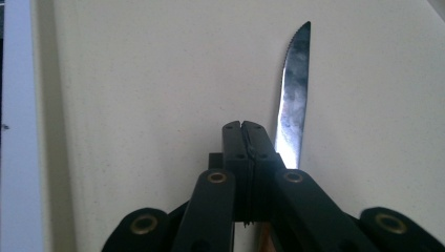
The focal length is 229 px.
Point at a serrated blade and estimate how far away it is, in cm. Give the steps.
Position in the image: (292, 95)
Opposite edges: (281, 92), (307, 95)
Size in the image = √((307 − 281)² + (95 − 92)²) = 26 px
Physical size ≈ 1.5 cm
Distance = focal length × physical size / size in the image = 229 × 1.5 / 26 = 13.2 cm
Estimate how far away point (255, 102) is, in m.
0.12
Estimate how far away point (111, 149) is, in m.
0.11
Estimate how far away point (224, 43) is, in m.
0.14
